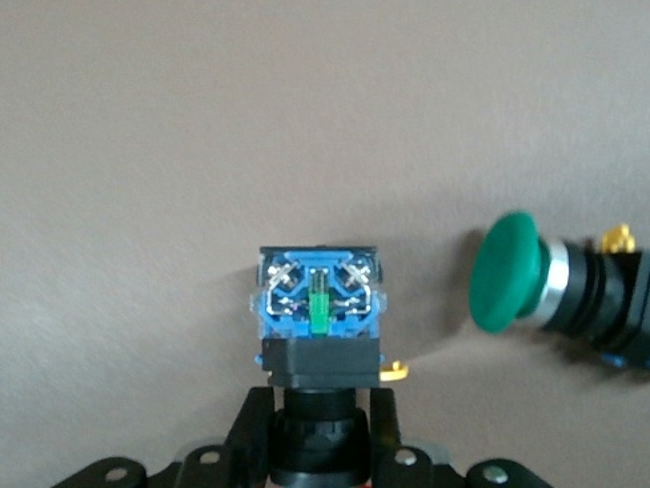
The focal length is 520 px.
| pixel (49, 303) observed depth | 17.8cm |
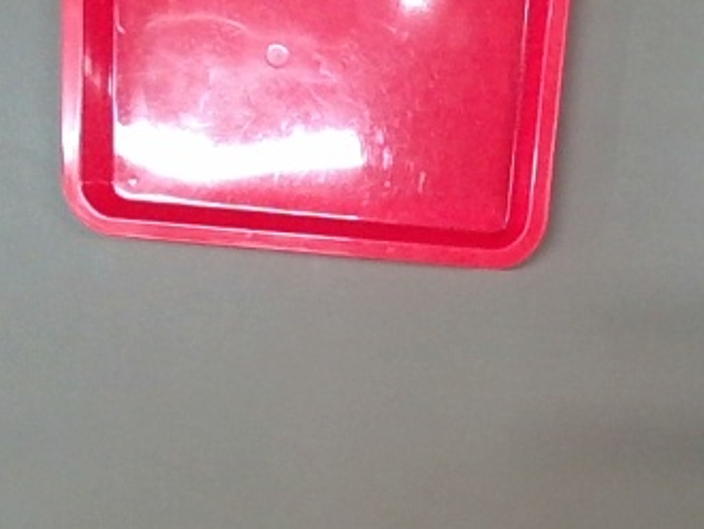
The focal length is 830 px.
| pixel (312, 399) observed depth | 62.5cm |
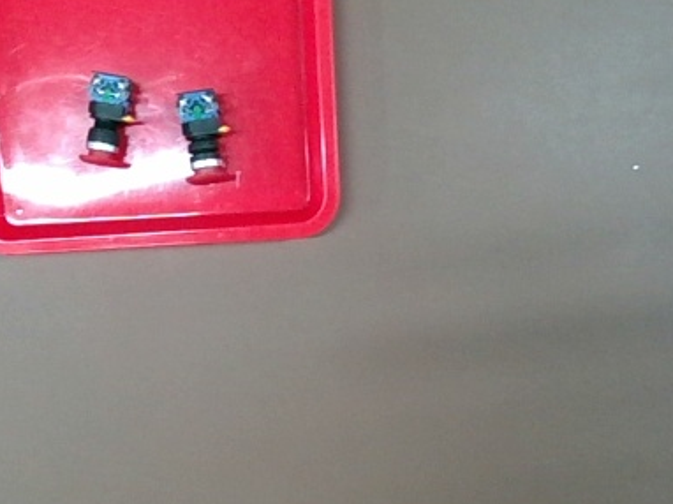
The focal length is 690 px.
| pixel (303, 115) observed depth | 62.5cm |
